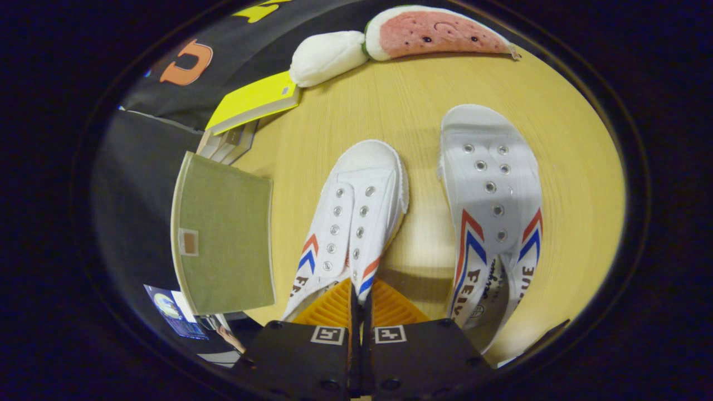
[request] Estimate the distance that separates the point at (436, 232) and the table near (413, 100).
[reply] 19.2 centimeters
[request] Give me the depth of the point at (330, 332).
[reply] 6.0 centimeters
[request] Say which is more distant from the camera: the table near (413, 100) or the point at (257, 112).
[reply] the point at (257, 112)
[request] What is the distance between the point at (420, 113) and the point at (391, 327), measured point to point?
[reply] 23.6 centimeters
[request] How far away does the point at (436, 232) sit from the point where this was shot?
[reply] 15.4 centimeters
